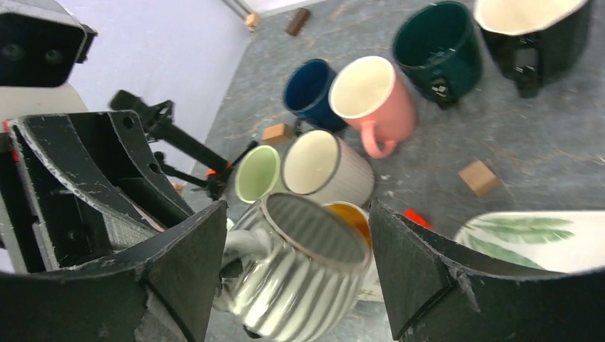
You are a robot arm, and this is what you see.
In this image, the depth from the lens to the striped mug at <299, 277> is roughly 173 millimetres.
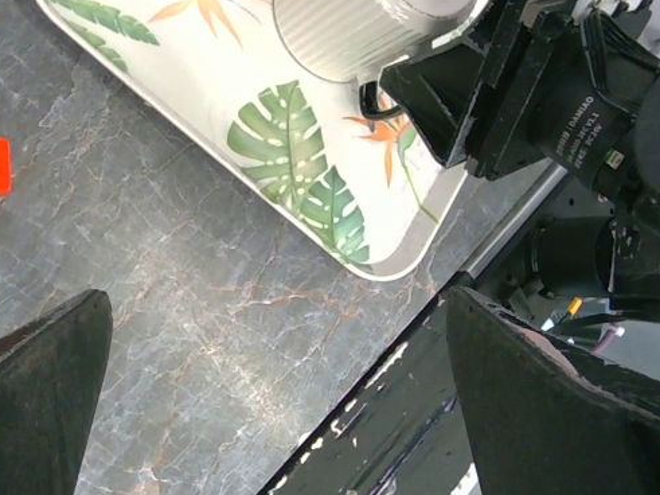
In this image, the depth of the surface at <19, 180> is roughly 286 millimetres.
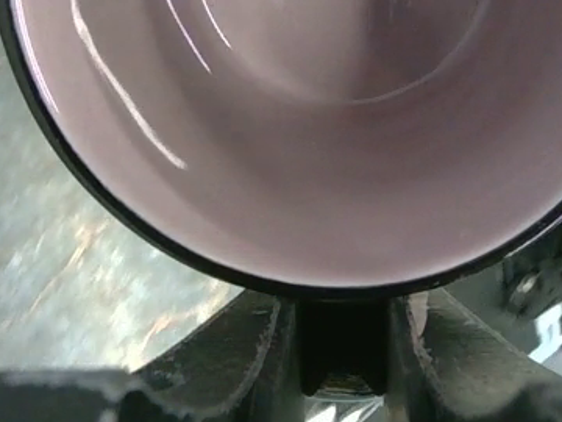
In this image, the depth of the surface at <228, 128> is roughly 122 millimetres.
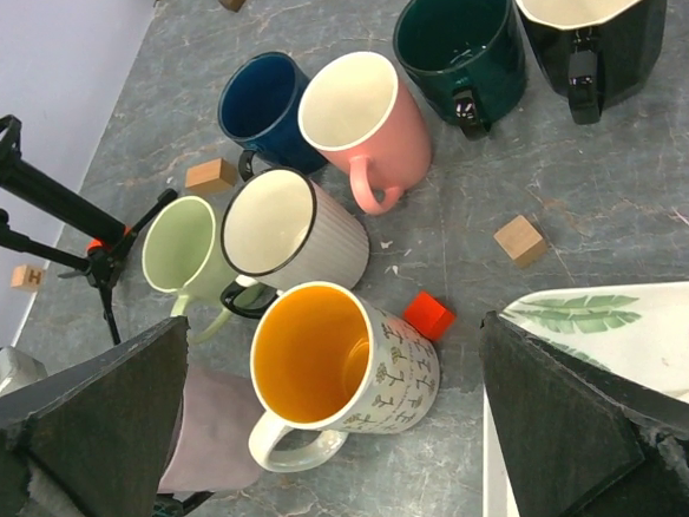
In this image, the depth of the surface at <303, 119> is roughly 389 millimetres.
